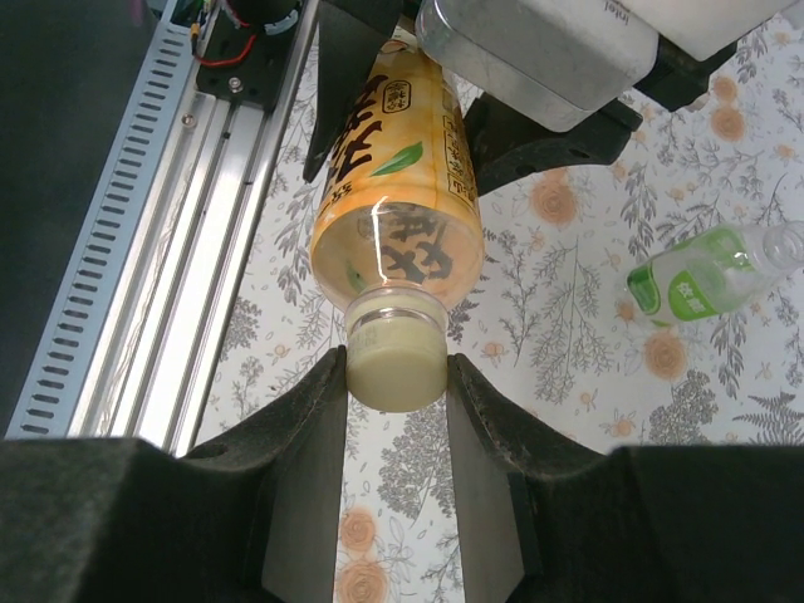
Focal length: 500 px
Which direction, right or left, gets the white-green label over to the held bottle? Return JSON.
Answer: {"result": "left"}
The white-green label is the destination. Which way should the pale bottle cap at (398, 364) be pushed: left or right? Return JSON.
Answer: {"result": "right"}
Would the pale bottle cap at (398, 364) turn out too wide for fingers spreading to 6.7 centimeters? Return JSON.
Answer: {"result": false}
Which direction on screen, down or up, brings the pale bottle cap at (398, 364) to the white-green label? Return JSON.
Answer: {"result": "up"}
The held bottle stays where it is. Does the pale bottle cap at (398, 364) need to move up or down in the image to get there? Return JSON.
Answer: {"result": "up"}
